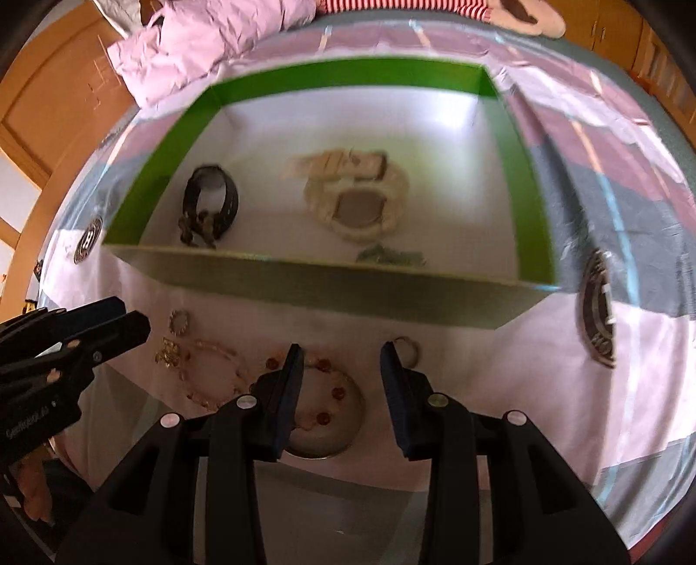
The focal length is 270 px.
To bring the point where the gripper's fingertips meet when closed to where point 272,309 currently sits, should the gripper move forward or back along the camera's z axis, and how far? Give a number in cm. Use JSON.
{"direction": "forward", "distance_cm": 4.5}

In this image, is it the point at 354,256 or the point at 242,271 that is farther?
the point at 354,256

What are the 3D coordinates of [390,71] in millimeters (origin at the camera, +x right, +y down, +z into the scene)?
(41, -186, 177)

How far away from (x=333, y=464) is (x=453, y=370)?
9.0 centimetres

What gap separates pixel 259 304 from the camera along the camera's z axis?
0.177m

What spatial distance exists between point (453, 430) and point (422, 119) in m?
0.259

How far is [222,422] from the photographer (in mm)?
66

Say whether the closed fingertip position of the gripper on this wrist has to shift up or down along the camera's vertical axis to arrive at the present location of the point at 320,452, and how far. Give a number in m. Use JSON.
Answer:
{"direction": "down", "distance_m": 0.063}

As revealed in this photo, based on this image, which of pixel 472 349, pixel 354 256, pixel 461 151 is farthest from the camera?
pixel 461 151

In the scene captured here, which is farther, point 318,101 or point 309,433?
point 318,101

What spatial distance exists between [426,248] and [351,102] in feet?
0.547

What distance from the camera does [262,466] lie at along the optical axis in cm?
13.6

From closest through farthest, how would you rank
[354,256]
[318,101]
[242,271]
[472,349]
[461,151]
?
[242,271] < [472,349] < [354,256] < [461,151] < [318,101]

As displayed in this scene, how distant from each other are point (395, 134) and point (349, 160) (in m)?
0.117

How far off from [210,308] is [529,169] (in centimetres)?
22.3

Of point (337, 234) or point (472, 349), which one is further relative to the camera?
point (337, 234)

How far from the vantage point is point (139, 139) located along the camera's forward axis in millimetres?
352

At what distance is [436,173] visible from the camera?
7.67 inches

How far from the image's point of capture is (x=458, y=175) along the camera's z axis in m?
0.191

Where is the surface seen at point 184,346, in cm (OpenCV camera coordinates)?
(-12.1, 4.8, 17.5)

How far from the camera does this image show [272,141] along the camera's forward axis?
244mm

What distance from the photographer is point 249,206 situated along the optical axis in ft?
0.698

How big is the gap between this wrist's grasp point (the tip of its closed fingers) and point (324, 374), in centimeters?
3.2

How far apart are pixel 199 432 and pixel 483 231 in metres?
0.196

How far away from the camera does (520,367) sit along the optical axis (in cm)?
13.4

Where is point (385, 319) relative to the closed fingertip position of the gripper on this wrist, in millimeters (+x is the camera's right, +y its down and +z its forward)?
(24, -15, 31)

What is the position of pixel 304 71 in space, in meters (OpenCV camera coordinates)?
(-0.036, -0.197, 0.190)
